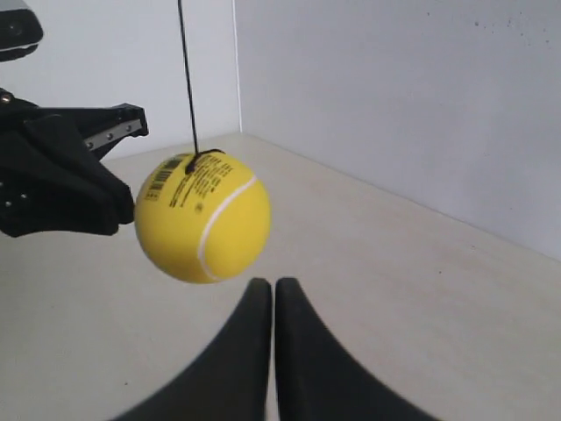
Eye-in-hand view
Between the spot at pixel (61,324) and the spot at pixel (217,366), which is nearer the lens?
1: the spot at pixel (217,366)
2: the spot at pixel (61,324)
1

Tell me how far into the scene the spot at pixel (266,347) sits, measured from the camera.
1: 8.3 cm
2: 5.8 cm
1

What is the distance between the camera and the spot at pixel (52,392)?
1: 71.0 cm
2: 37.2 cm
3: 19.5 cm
2

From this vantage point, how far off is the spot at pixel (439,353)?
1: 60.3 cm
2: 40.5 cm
2

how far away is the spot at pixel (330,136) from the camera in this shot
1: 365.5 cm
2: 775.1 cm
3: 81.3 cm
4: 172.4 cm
3

